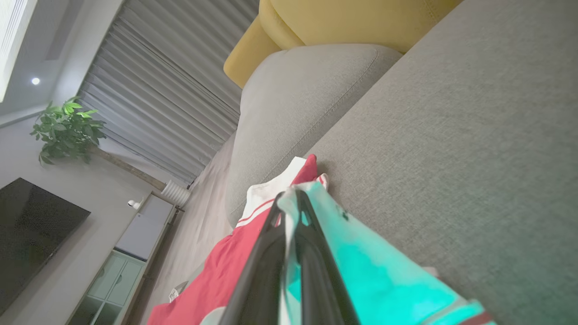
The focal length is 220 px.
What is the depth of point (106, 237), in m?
2.353
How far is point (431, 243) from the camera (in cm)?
12.3
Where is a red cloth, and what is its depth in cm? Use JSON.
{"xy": [205, 296], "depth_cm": 27.5}
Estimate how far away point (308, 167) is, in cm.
23.3
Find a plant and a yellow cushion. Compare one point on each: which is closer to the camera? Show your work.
Plant: pixel (67, 127), depth ≈ 246.3 cm
Yellow cushion: pixel (390, 23), depth ≈ 44.3 cm
Comparison: 44.3 < 246.3
Closer: yellow cushion
